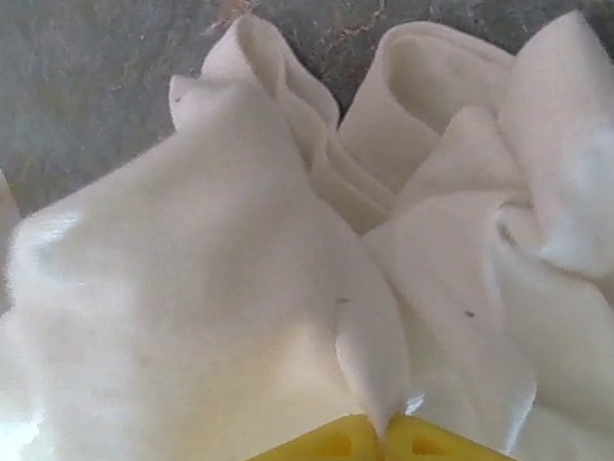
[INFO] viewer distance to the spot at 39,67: 36 centimeters
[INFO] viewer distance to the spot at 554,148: 10 centimeters
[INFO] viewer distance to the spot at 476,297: 11 centimeters
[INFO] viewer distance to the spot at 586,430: 11 centimeters
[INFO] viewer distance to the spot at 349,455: 8 centimeters
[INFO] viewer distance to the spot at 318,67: 18 centimeters
